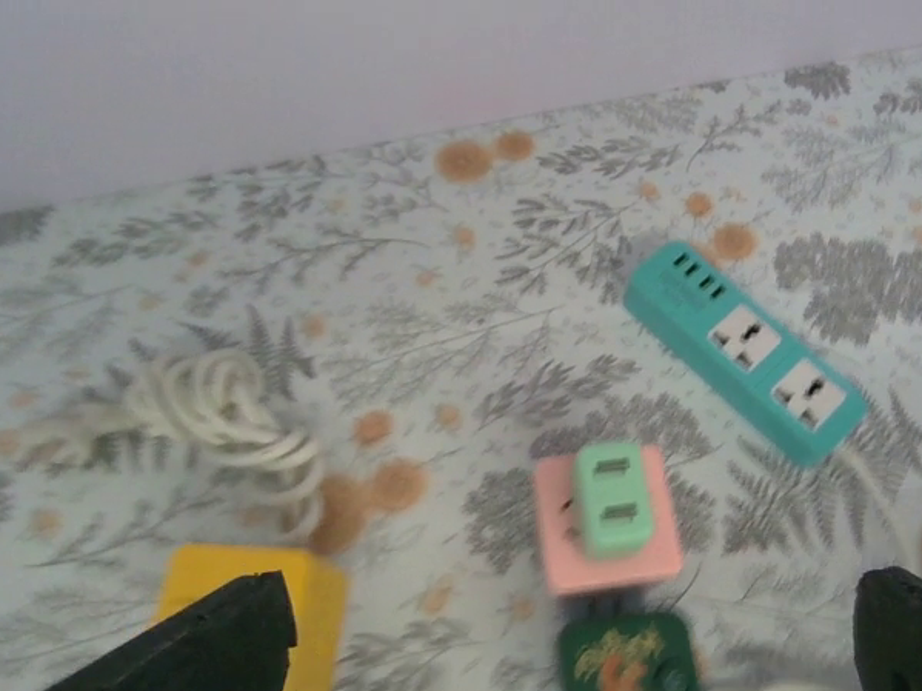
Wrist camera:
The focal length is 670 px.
To remove the teal power strip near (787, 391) from the shot by discarding one half, right or left, which half goes? Right
In the horizontal range covered by the yellow cube near (207, 565) and the teal power strip, is the yellow cube near (207, 565) at the right or left end? Left
With y measured upward from the image's bottom edge, which of the yellow cube near (207, 565) or the teal power strip comes first when sorting by y descending? The teal power strip
